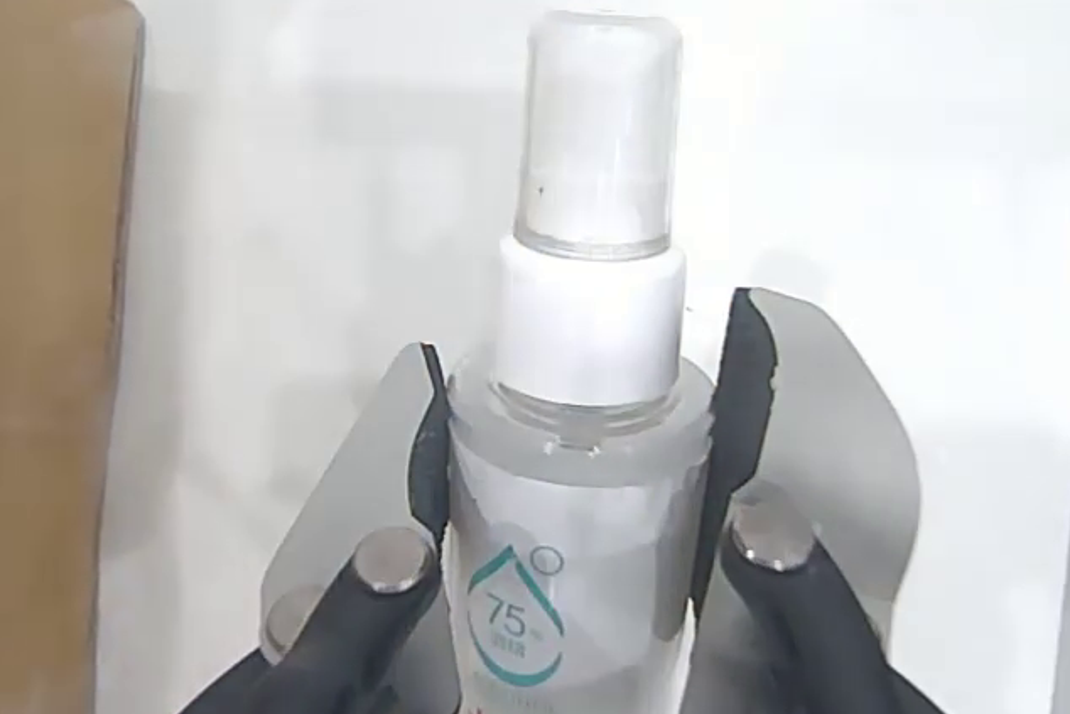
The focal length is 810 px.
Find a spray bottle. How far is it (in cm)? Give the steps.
Position in the image: (579, 422)
Edge pixels: (451, 446), (704, 459)
Size in pixels = √((704 − 451)² + (459 − 446)²) = 253 px
True size ≈ 3.3 cm
Depth = focal length × true size / size in pixels = 810 × 3.3 / 253 = 10.6 cm
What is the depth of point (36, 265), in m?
0.212
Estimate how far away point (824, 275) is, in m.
0.199
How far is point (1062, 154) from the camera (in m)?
0.187
